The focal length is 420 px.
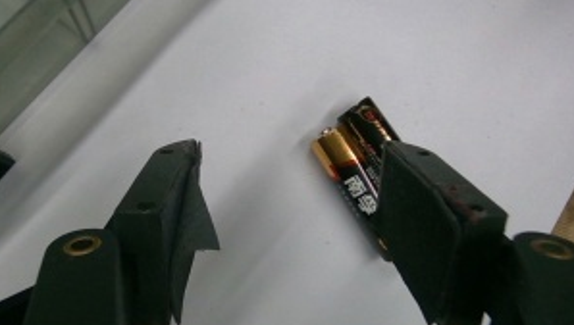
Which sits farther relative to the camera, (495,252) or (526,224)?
(526,224)

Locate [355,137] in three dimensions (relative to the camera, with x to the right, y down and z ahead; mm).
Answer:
(23, -9, 147)

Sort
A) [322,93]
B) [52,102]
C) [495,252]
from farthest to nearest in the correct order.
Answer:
[322,93], [52,102], [495,252]

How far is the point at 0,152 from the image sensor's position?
0.116 m

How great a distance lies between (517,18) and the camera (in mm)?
187

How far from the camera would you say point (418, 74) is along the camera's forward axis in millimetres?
170

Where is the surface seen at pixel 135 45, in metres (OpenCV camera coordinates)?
(-0.053, -0.041, 0.142)

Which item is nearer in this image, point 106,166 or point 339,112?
point 106,166

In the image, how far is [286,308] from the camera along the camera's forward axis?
0.469 feet

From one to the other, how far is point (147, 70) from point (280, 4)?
57mm

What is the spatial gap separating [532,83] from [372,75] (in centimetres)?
7.2

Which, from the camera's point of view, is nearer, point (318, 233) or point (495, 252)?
point (495, 252)

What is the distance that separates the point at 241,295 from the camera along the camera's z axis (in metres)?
0.140

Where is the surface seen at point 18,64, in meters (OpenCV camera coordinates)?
(-0.071, -0.026, 0.104)

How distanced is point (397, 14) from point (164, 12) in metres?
0.092

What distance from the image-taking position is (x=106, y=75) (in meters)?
0.138

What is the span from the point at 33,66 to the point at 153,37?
0.142ft

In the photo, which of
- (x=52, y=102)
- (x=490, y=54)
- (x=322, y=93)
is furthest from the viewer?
(x=490, y=54)

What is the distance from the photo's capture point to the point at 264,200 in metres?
0.146

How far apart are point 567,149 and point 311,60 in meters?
0.114

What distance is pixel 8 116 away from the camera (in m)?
0.121

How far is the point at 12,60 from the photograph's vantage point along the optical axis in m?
0.100

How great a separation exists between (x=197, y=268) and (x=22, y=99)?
77mm
